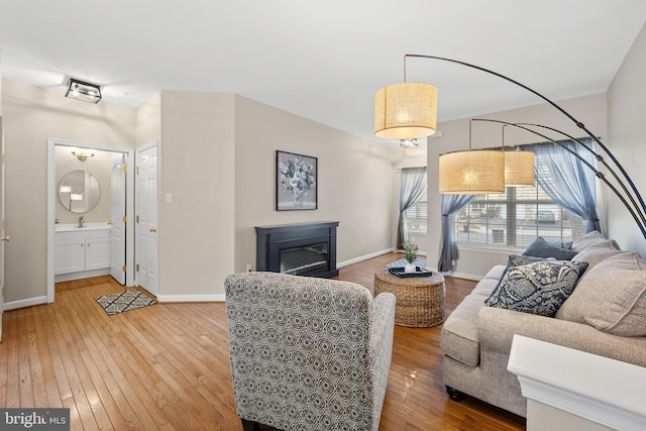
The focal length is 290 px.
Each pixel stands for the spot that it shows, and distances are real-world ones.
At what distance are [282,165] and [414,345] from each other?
2972mm

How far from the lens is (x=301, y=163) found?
15.2ft

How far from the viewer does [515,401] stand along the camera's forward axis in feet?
5.32

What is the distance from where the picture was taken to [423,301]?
2834mm

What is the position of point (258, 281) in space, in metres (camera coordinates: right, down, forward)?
(-0.30, 0.31, 1.35)

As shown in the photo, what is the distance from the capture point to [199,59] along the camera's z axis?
288 cm

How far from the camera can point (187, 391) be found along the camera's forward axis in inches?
76.0

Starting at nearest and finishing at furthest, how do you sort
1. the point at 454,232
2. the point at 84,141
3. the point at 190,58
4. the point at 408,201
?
the point at 190,58
the point at 84,141
the point at 454,232
the point at 408,201

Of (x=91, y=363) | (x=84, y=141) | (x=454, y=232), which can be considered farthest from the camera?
(x=454, y=232)

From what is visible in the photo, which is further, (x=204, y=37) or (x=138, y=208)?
(x=138, y=208)

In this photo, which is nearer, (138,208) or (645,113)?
(645,113)

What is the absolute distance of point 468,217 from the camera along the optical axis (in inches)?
188

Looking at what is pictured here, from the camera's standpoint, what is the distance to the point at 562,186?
12.8 ft

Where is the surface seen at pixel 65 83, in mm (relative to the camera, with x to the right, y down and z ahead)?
(-3016, -1546, 3365)

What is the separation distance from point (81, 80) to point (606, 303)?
496cm

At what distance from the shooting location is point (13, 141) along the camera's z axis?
328cm

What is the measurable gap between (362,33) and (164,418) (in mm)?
3100

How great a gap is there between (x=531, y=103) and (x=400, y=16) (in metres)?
2.92

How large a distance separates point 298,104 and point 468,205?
10.4ft

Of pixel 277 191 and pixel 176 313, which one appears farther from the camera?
pixel 277 191

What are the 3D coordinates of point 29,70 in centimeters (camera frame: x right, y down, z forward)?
(-310, -154, 304)

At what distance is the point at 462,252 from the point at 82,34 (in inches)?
214

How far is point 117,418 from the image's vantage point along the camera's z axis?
5.57 ft
